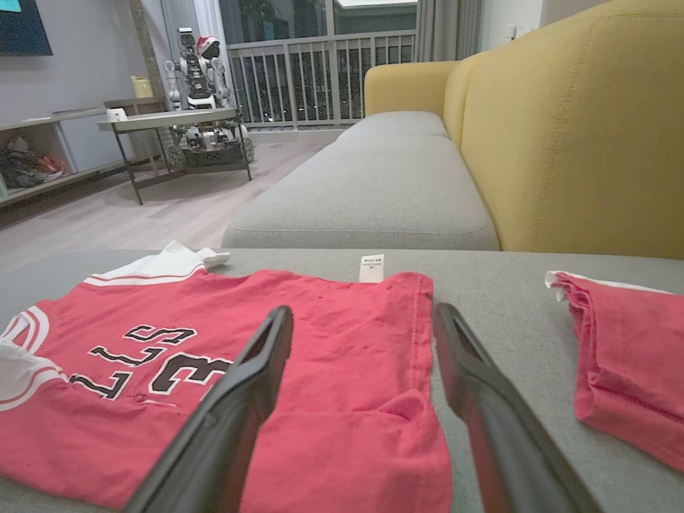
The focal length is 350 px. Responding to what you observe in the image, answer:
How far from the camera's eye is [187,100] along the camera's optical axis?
286.1cm

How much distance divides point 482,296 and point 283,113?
417.4 centimetres

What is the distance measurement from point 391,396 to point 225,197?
2171mm

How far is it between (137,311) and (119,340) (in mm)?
46

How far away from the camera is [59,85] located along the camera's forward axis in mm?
2604

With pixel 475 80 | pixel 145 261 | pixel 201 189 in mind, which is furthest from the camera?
pixel 201 189

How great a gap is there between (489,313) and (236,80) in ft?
14.517

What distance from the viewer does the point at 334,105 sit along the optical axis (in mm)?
3950

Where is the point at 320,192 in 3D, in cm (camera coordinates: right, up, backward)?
(-4.7, 14.1, -79.4)

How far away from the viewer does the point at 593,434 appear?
7.91 inches

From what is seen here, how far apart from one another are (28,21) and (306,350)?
3.239 metres

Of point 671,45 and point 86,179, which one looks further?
point 86,179

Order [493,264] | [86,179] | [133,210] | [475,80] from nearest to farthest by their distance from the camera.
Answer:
[493,264] < [475,80] < [133,210] < [86,179]

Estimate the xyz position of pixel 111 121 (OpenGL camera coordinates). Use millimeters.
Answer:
(-1254, 734, -2002)

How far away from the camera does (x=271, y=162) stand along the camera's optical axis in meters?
3.102

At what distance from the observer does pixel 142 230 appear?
69.04 inches

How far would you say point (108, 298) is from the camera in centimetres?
39.0

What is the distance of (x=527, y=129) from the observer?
578 mm

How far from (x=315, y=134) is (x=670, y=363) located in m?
4.095

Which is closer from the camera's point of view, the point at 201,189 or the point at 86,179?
the point at 201,189

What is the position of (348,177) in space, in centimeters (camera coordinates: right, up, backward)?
(1.8, 19.3, -87.8)

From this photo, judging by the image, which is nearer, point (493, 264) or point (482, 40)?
point (493, 264)

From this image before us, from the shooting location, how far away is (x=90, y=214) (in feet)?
6.740
